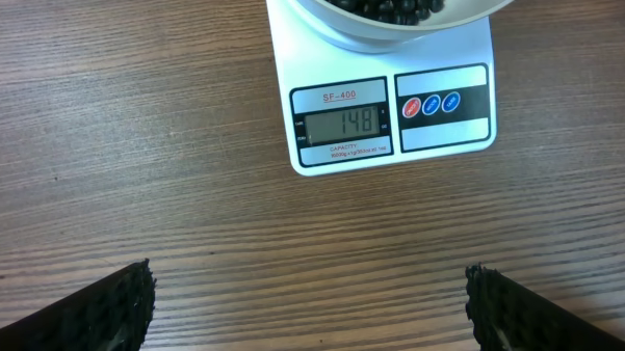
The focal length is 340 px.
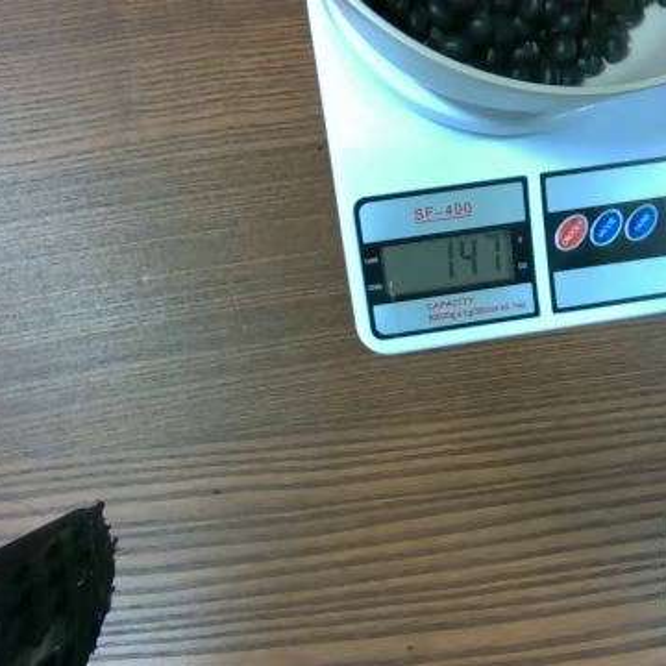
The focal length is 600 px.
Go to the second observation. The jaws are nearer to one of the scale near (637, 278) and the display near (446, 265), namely the display.
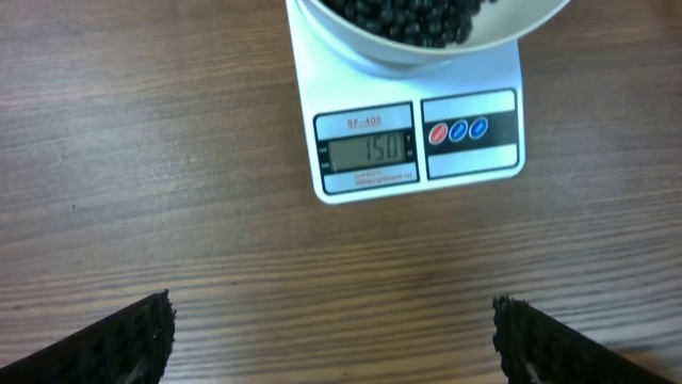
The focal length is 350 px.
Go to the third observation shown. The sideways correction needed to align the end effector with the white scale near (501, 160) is 113 mm to the right.
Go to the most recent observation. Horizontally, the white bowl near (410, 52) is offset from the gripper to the right.
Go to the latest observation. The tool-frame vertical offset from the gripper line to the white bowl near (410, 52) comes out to 61 mm up.
